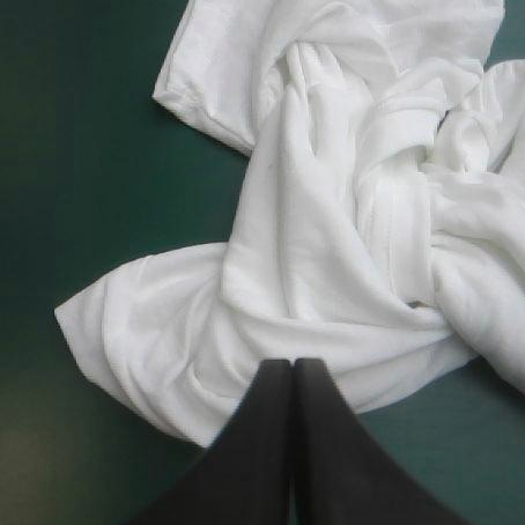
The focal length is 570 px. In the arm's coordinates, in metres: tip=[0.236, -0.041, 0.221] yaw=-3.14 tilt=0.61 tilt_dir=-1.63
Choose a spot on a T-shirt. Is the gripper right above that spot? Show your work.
T-shirt: at (389, 230)
Where the gripper would land: (282, 396)
Offset right in the image: about 0.045 m
Offset up in the image: about 0.066 m
Image right, in the arm's axes = (cos(yaw), sin(yaw)) = (cos(-3.14), sin(-3.14)) = (-1.000, -0.002)
Image up, in the arm's axes = (-sin(yaw), cos(yaw)) = (0.002, -1.000)
Move = offset right * image right + offset up * image up = 0.045 * (-1.000, -0.002) + 0.066 * (0.002, -1.000) = (-0.045, -0.066) m
Target = tip + move = (0.236, -0.041) + (-0.045, -0.066) = (0.191, -0.107) m
Length of the move = sqrt((-0.045)^2 + (-0.066)^2) = 0.080 m
Lined up (within 0.02 m)? 0.080 >= 0.02, so no
